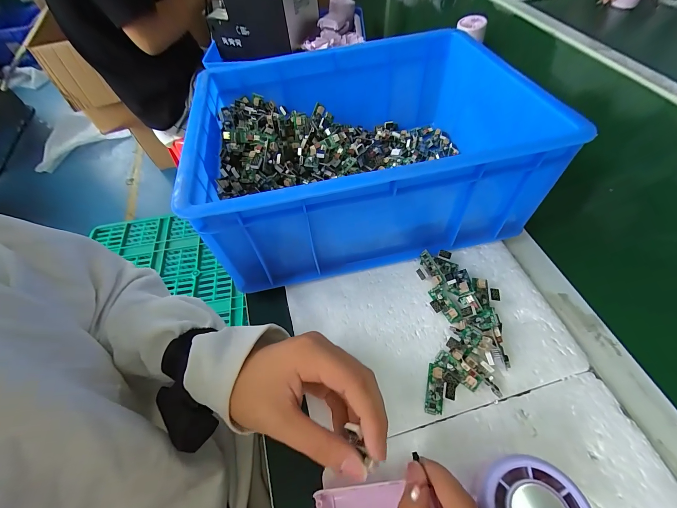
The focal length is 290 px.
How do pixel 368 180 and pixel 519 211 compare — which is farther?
pixel 519 211

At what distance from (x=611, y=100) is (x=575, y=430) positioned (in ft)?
3.65

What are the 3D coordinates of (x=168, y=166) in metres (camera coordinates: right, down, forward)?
(-0.829, -0.427, 1.405)

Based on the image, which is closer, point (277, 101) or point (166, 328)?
point (166, 328)

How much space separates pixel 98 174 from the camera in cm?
147.5

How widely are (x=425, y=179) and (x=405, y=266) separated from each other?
0.12 metres

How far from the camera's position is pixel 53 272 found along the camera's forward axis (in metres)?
0.24

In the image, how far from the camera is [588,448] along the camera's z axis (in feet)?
0.73

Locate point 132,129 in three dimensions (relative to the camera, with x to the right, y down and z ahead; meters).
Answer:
(-0.887, -0.535, 1.235)

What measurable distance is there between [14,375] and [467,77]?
544 millimetres

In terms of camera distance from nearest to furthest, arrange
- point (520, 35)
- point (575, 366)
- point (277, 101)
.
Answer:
1. point (575, 366)
2. point (277, 101)
3. point (520, 35)

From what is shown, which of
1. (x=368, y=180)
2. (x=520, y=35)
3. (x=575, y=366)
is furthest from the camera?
(x=520, y=35)

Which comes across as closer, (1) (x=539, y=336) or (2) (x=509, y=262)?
(1) (x=539, y=336)

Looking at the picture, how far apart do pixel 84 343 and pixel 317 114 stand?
13.37 inches

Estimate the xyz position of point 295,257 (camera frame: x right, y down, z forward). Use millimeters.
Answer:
(-42, 4, 283)

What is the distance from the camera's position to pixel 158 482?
8.56 inches

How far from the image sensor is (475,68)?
39.2 cm

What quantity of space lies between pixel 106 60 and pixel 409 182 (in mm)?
892

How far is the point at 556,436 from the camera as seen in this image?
0.23 m

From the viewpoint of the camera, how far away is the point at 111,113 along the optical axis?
3.769ft

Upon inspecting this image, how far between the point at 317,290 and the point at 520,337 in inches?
7.87

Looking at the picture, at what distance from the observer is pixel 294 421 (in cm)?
19.4

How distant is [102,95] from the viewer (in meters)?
0.97
